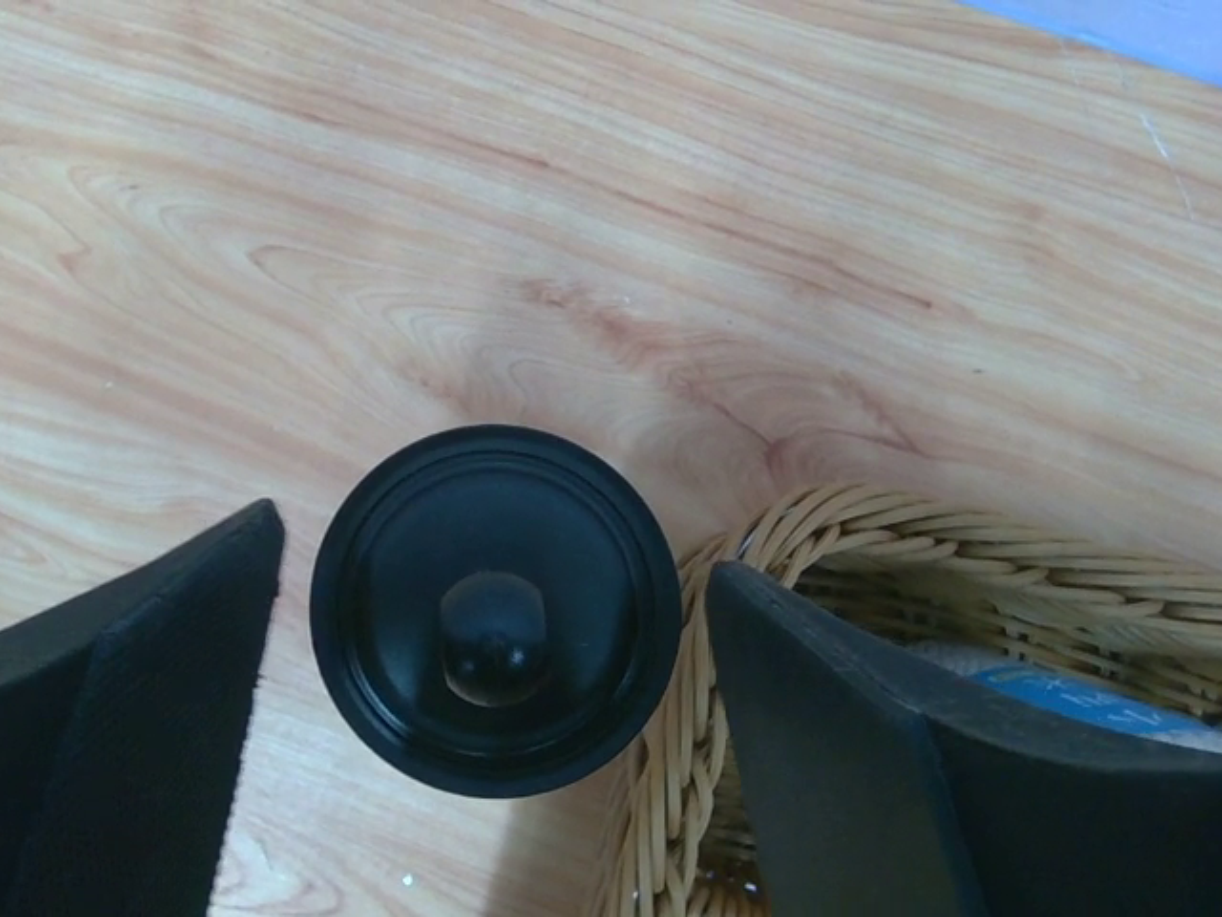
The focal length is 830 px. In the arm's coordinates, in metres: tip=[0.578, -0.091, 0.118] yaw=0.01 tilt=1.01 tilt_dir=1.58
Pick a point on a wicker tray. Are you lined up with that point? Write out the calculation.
Wicker tray: at (1203, 640)
Where the gripper would land if lowered vertically: (491, 569)
Error right in the picture ≈ 0.162 m
Error up in the picture ≈ -0.013 m
Picture right, in the arm's axes = (cos(yaw), sin(yaw)) = (cos(0.01), sin(0.01)) = (1.000, 0.010)
Picture up, in the arm's axes = (-sin(yaw), cos(yaw)) = (-0.010, 1.000)
Move = error right × picture right + error up × picture up = 0.162 × (1.000, 0.010) + (-0.013) × (-0.010, 1.000) = (0.162, -0.011) m
New position = tip + move = (0.578, -0.091) + (0.162, -0.011) = (0.740, -0.102) m
Distance to move = √(0.162² + (-0.011)²) = 0.162 m
Lined up (within 0.02 m)? 0.162 ≥ 0.02, so no
